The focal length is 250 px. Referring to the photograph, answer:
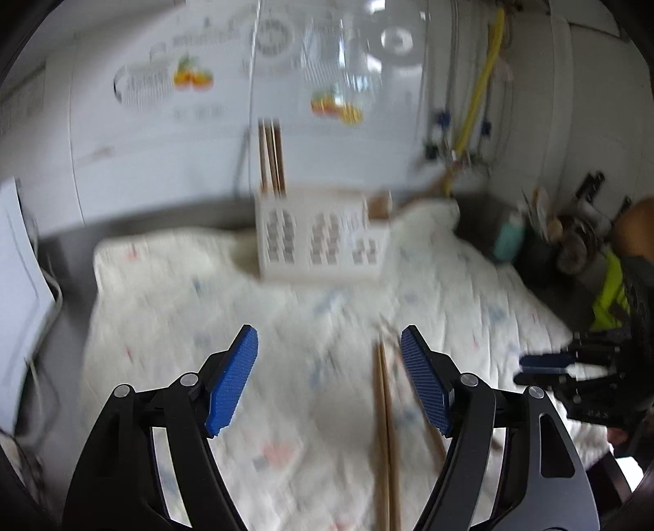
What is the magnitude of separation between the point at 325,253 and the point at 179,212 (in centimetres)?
24.3

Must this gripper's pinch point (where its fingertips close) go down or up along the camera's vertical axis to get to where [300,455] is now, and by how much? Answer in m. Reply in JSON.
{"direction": "down", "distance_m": 0.136}

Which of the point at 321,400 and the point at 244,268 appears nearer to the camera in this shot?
the point at 321,400

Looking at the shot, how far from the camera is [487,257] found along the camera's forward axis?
54.1cm

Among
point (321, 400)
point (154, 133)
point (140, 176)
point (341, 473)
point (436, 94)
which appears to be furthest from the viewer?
point (436, 94)

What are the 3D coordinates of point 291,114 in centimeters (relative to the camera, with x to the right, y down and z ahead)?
(-6.2, -24.2, 35.2)

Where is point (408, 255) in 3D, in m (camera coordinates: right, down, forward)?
(0.160, -0.018, 0.494)

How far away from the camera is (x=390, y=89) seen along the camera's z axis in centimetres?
38.1

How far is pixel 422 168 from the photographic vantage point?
0.508 metres

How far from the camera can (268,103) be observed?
0.328m

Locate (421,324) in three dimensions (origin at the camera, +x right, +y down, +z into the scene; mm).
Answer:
(129, 85, 332)

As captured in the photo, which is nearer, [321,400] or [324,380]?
[321,400]

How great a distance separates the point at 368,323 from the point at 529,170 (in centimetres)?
60.0

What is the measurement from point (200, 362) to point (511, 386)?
38.7 centimetres

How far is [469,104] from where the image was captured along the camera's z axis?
44.9cm

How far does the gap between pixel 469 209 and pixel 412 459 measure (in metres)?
0.625

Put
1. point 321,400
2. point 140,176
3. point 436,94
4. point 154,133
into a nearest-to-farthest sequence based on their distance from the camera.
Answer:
point 321,400
point 154,133
point 140,176
point 436,94

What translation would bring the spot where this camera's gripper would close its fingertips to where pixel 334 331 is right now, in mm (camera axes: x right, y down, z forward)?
(7, 51, 182)

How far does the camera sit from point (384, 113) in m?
0.406

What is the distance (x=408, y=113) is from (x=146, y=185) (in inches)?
19.64

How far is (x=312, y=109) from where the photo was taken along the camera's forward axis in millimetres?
359

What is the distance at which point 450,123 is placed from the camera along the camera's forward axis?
42.3cm

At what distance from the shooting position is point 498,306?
1.210ft

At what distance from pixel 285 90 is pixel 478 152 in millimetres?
465

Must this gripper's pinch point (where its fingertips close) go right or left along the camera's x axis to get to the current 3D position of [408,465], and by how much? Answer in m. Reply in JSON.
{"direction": "right", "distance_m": 0.074}

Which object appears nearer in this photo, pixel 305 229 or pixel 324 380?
pixel 324 380

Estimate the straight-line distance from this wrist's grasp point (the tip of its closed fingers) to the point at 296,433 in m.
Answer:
0.142
